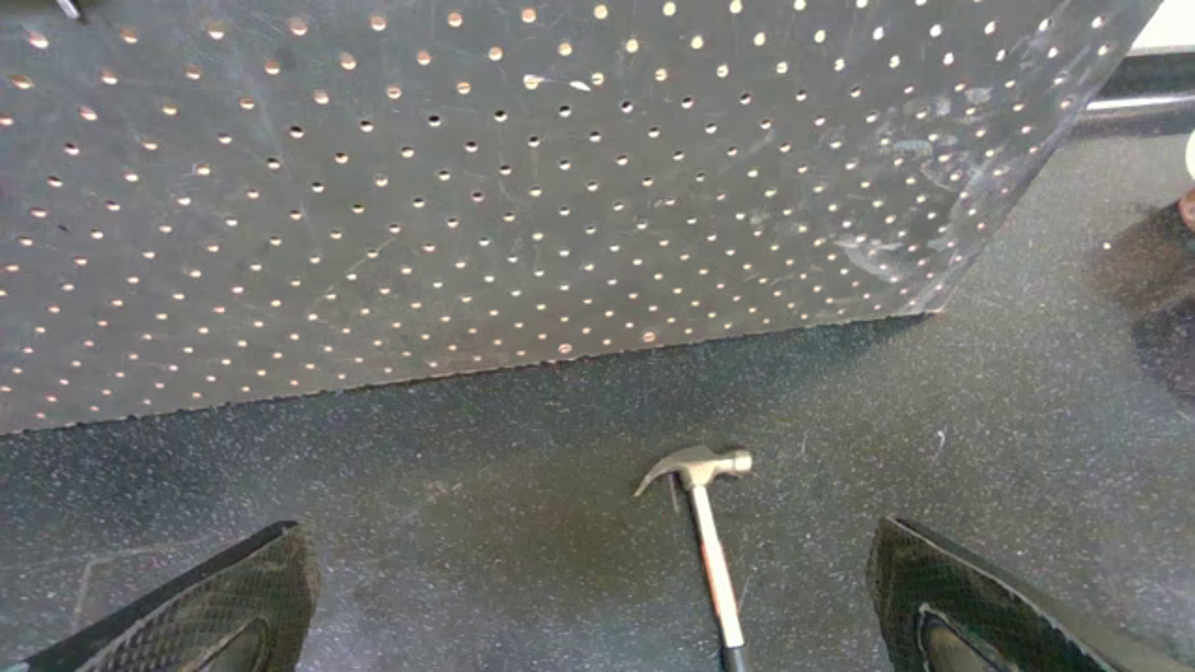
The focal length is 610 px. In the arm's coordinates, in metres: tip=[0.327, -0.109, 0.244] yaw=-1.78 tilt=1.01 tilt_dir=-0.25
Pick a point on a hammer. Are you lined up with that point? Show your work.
Hammer: pixel (695, 463)
Spot straight below the gripper: (565, 634)
Offset right in the picture ~ 0.067 m
Offset up in the picture ~ 0.087 m
Picture right, in the arm's axes = (cos(yaw), sin(yaw)) = (cos(-1.78), sin(-1.78)) = (-0.208, -0.978)
Picture up, in the arm's axes = (-sin(yaw), cos(yaw)) = (0.978, -0.208)
Move = offset right * picture right + offset up * picture up = 0.067 * (-0.208, -0.978) + 0.087 * (0.978, -0.208) = (0.071, -0.084) m
New position = tip + move = (0.327, -0.109) + (0.071, -0.084) = (0.398, -0.193) m
Length of the move = sqrt(0.071**2 + (-0.084)**2) = 0.110 m
Lined up (within 0.02 m)? 0.110 >= 0.02, so no
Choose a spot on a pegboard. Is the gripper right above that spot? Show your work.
Pegboard: pixel (355, 193)
Spot straight below the gripper: (565, 634)
Offset right in the picture ~ -0.097 m
Offset up in the picture ~ 0.154 m
Picture right, in the arm's axes = (cos(yaw), sin(yaw)) = (cos(-1.78), sin(-1.78)) = (-0.208, -0.978)
Picture up, in the arm's axes = (-sin(yaw), cos(yaw)) = (0.978, -0.208)
Move = offset right * picture right + offset up * picture up = -0.097 * (-0.208, -0.978) + 0.154 * (0.978, -0.208) = (0.171, 0.063) m
New position = tip + move = (0.327, -0.109) + (0.171, 0.063) = (0.498, -0.046) m
Length of the move = sqrt(0.171**2 + 0.063**2) = 0.182 m
Lined up (within 0.02 m)? 0.182 >= 0.02, so no
